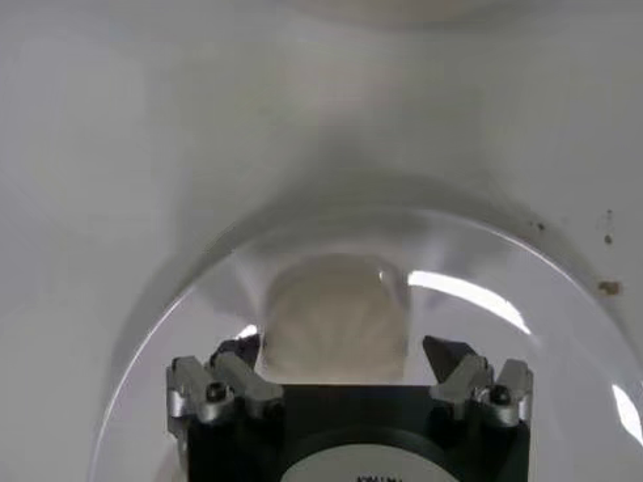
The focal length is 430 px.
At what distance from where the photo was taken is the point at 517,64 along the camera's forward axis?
0.264m

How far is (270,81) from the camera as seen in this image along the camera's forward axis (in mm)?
256

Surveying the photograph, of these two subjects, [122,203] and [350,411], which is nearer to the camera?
[350,411]

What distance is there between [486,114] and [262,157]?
0.140 metres

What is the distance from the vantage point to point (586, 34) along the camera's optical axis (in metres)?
0.268

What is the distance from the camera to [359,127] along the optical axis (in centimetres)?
25.8

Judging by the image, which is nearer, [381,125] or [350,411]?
[350,411]

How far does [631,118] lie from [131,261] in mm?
320

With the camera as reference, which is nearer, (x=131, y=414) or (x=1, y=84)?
(x=131, y=414)

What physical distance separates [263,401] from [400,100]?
19.3 centimetres

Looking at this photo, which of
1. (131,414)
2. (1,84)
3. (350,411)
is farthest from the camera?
(1,84)

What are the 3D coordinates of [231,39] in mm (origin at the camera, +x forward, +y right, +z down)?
(255, -54, -120)

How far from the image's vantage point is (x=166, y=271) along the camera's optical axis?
24.9cm

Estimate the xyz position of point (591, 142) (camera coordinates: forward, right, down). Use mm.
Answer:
(266, 169, -62)

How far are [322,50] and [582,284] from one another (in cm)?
21.5

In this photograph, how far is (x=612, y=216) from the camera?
0.874 feet

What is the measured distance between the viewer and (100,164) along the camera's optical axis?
0.816 feet

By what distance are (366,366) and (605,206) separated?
0.597 feet

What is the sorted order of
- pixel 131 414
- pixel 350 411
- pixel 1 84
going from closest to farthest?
pixel 350 411 < pixel 131 414 < pixel 1 84

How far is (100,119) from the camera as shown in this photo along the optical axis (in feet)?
0.818

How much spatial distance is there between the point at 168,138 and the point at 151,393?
0.470ft

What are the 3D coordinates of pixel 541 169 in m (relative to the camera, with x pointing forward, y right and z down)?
(0.264, 0.136, -0.044)

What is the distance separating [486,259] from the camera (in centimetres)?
24.1
